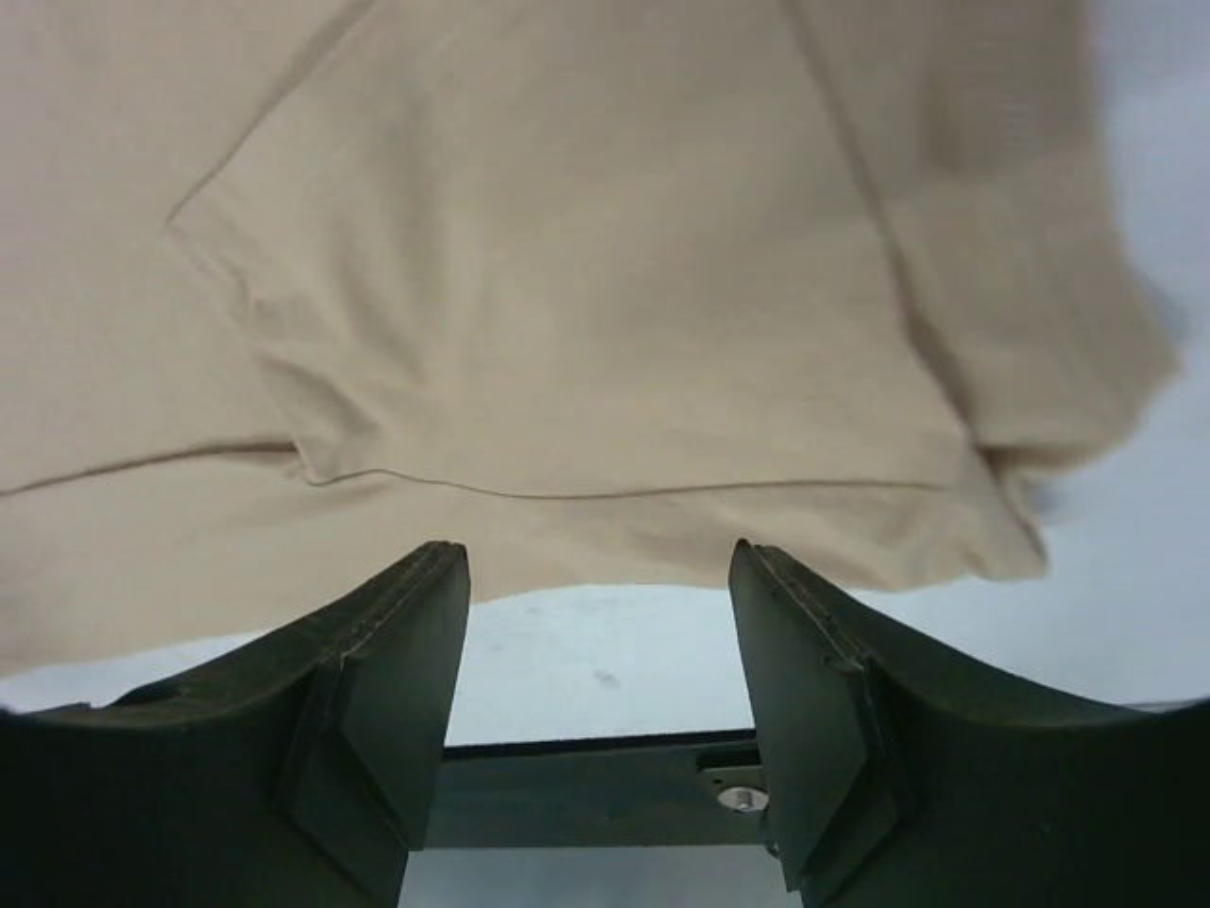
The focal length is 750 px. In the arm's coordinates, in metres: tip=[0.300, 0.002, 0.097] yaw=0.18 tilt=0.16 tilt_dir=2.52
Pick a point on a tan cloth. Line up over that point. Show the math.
Tan cloth: at (639, 284)
Going straight down, the gripper lands at: (634, 313)
Error right in the picture ≈ 0.002 m
Error up in the picture ≈ 0.009 m
Picture right, in the arm's axes = (cos(yaw), sin(yaw)) = (cos(0.18), sin(0.18)) = (0.984, 0.179)
Picture up, in the arm's axes = (-sin(yaw), cos(yaw)) = (-0.179, 0.984)
Move = error right * picture right + error up * picture up = 0.002 * (0.984, 0.179) + 0.009 * (-0.179, 0.984) = (0.000, 0.009) m
New position = tip + move = (0.300, 0.002) + (0.000, 0.009) = (0.300, 0.011) m
Distance to move = sqrt(0.000^2 + 0.009^2) = 0.009 m
Lined up to begin with (within 0.02 m)? 0.009 < 0.02, so yes
